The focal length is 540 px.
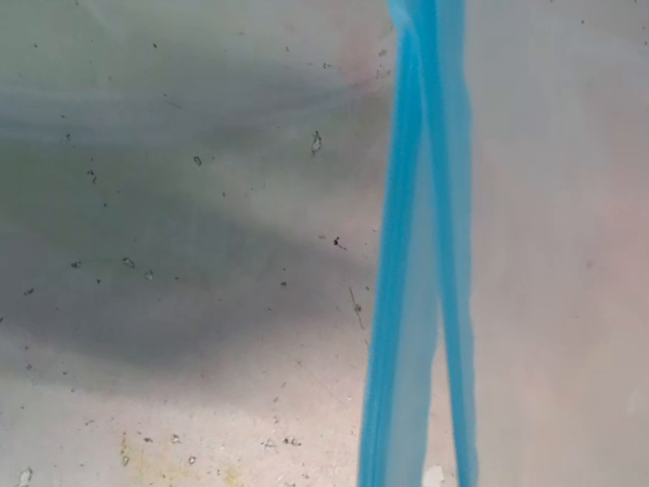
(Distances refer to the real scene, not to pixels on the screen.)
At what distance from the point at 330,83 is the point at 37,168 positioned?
121mm

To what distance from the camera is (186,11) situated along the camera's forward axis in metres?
0.244

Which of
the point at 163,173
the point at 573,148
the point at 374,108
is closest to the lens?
the point at 573,148

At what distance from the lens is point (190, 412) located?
0.243 m

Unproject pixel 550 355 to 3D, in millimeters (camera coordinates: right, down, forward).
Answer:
(92, 42, 205)

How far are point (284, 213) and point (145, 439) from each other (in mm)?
108

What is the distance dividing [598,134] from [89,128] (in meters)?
0.201

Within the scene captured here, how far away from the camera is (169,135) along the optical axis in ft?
0.807

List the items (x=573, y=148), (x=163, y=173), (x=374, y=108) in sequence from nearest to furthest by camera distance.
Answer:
(x=573, y=148) → (x=374, y=108) → (x=163, y=173)

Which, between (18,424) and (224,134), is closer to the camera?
(224,134)

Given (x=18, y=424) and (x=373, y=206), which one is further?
(x=18, y=424)

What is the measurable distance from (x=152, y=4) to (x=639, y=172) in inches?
7.80

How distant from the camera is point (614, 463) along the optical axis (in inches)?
7.75

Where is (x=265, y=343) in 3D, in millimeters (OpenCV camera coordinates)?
(-22, 40, 235)

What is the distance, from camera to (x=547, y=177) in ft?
0.680

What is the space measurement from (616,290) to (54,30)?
23.9cm

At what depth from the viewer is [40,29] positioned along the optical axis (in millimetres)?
258

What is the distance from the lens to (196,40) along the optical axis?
24.3 cm

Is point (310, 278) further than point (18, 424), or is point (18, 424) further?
point (18, 424)

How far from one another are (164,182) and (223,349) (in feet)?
0.217

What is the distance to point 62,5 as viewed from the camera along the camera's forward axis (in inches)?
10.10

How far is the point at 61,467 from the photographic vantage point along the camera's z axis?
25.7 cm

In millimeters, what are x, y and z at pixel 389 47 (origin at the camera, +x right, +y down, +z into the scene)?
(28, -70, 224)
